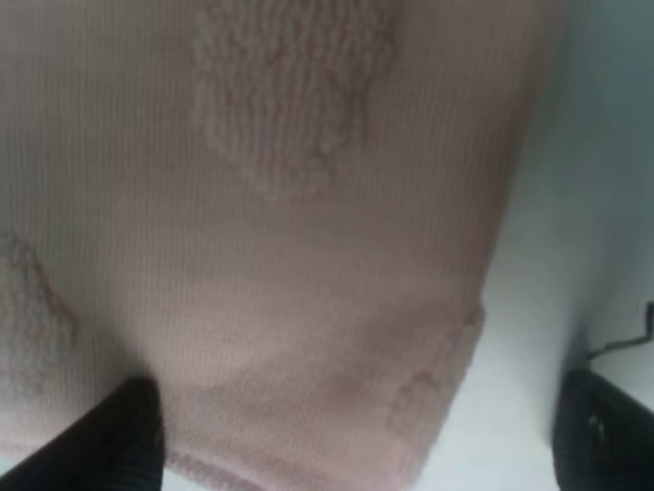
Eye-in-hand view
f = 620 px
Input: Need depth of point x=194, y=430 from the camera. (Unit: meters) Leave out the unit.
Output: 0.126
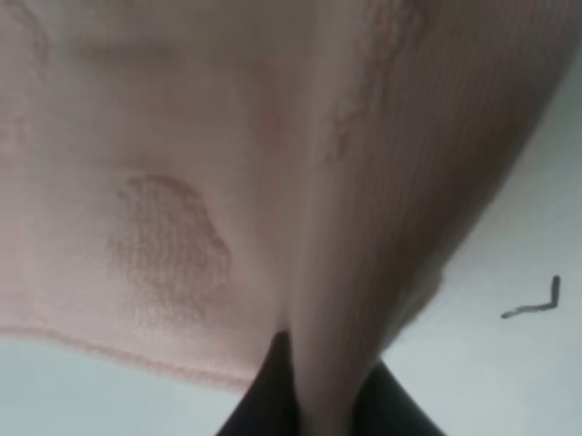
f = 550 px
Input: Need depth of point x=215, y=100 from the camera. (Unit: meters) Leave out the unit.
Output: 0.118
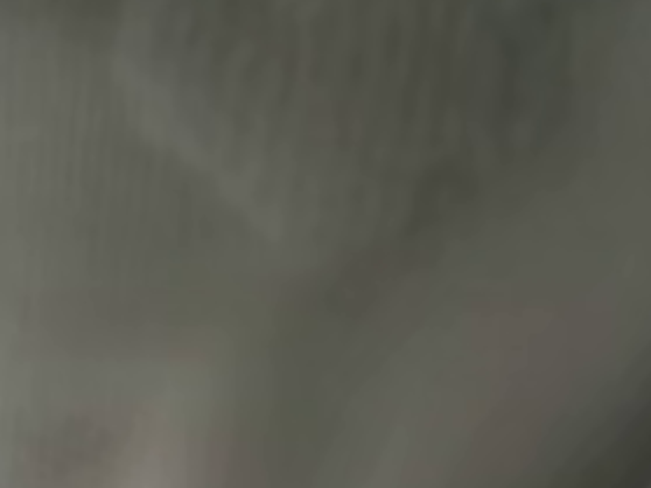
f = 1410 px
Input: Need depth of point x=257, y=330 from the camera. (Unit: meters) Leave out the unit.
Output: 0.105
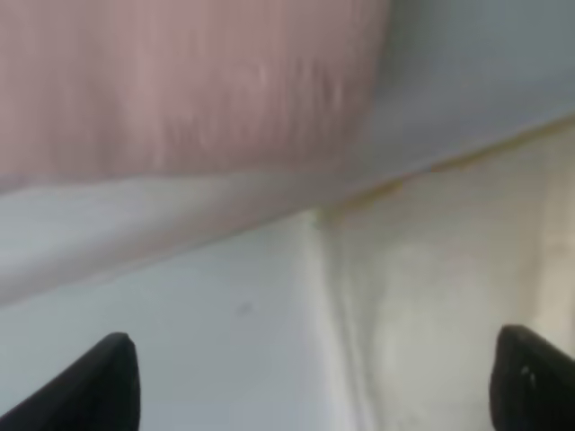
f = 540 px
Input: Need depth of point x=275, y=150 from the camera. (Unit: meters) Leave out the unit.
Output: 0.106
